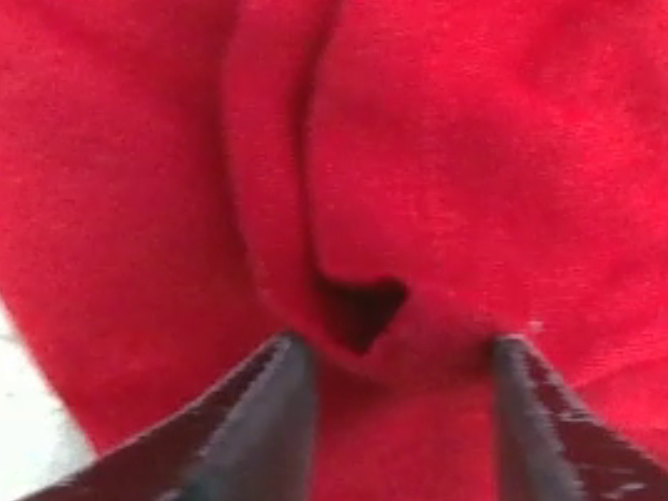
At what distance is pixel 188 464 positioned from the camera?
0.093m

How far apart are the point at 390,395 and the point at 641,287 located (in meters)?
0.050

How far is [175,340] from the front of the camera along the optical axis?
0.164m

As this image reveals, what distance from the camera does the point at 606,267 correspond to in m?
0.173

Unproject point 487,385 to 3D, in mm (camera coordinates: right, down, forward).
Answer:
(28, 24, 174)

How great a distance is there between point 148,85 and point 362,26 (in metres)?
0.034

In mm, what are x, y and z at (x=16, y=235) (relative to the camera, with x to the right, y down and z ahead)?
(-48, -2, 155)

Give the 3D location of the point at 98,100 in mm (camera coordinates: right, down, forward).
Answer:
(-35, -23, 152)

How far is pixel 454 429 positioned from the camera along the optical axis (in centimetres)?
17.8

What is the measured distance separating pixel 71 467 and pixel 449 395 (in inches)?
2.60

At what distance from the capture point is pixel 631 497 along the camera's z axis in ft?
0.271

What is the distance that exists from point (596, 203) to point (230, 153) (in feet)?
0.209

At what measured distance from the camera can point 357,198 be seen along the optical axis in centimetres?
15.8

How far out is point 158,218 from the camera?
158mm

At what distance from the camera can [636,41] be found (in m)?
0.162

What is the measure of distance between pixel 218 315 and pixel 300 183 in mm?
26

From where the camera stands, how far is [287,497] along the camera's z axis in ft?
0.419
